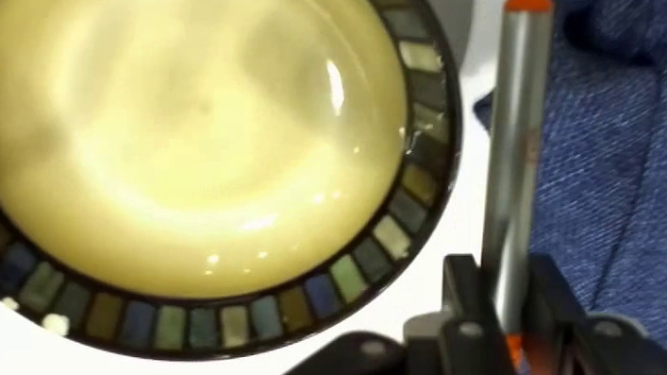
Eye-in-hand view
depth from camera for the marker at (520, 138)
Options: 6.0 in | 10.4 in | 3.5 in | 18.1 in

6.0 in

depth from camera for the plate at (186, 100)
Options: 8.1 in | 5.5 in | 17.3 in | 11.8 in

11.8 in

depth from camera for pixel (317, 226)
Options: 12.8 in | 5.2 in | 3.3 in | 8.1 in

12.8 in

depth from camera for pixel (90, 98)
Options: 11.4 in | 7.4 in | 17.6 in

11.4 in

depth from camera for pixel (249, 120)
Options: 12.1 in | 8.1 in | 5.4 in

12.1 in

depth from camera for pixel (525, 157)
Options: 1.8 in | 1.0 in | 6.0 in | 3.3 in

6.0 in

